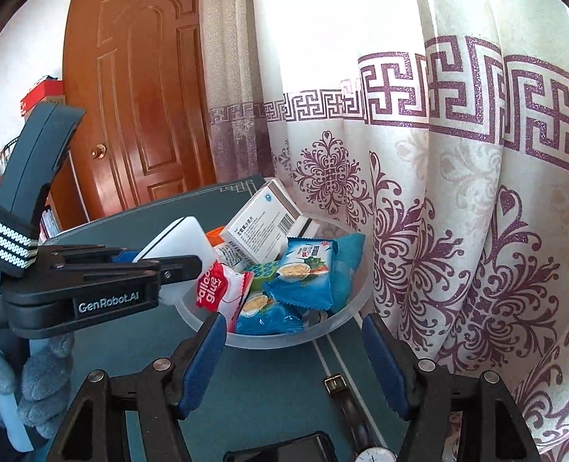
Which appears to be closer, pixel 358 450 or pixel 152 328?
pixel 358 450

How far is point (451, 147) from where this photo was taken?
0.285 feet

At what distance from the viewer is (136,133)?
0.911 meters

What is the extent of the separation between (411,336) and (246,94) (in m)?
0.644

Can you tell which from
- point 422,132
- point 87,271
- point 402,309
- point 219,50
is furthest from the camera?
point 219,50

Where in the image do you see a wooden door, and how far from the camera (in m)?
(142,101), 0.855 m

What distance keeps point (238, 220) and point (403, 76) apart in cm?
20.5

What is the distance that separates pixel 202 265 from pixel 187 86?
104.8 centimetres

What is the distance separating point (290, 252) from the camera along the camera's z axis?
0.229 metres

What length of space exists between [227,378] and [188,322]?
61mm

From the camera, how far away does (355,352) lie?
0.619ft

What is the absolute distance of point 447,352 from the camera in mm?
135

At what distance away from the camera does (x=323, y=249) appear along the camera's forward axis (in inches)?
8.67

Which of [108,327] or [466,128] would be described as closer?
[466,128]

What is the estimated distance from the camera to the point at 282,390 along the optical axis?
165mm

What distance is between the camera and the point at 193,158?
1044 millimetres

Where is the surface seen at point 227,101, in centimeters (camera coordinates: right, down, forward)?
(-16.0, -36.2, 59.8)

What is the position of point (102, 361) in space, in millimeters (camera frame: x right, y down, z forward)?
(-208, 140, 186)
